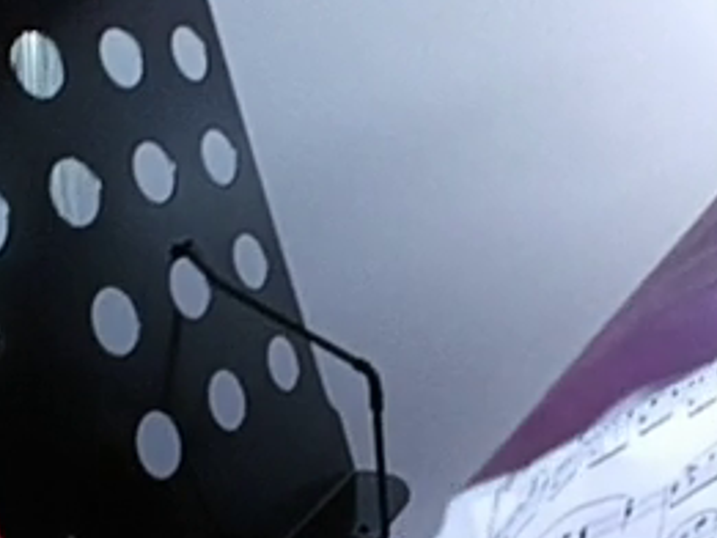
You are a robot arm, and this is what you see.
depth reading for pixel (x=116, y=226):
30 centimeters.
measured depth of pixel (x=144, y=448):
28 centimeters.
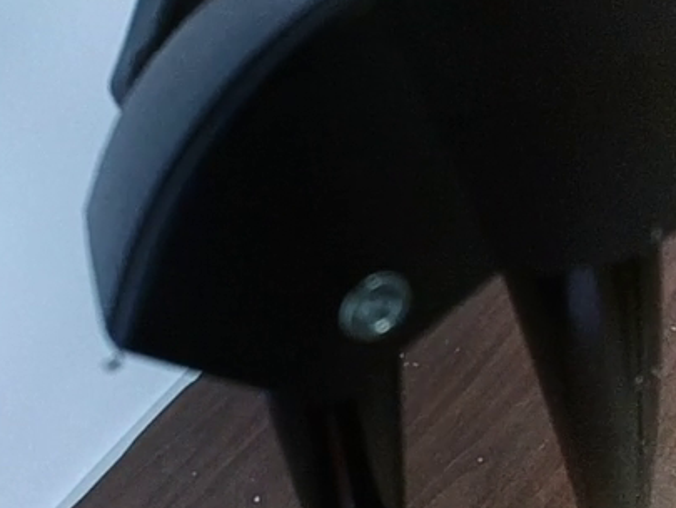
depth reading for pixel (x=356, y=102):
4 centimeters.
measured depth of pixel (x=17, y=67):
33 centimeters.
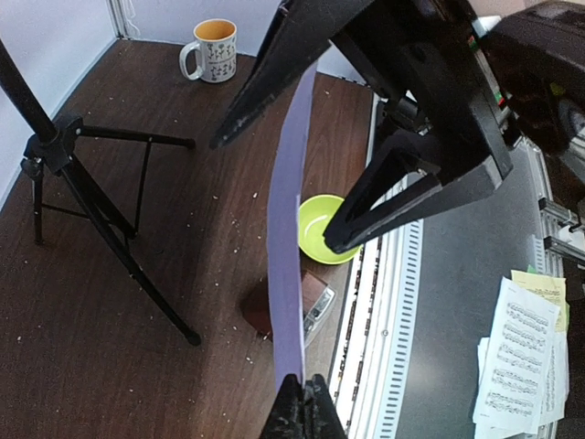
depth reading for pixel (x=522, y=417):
43 centimeters.
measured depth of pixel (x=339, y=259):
47 centimeters.
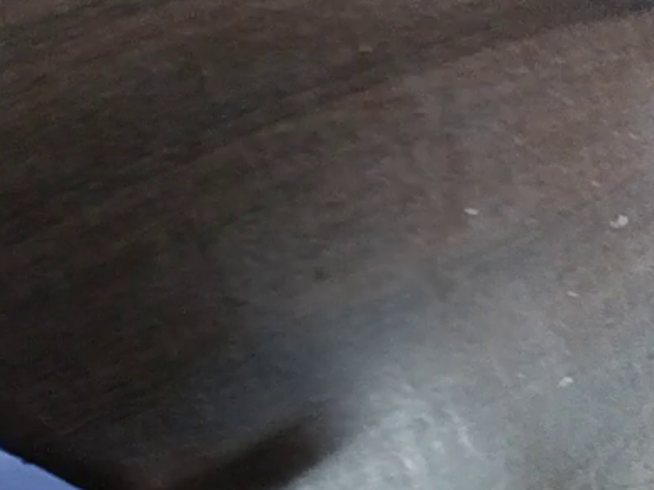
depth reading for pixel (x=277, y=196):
11 centimeters.
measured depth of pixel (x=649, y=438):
16 centimeters.
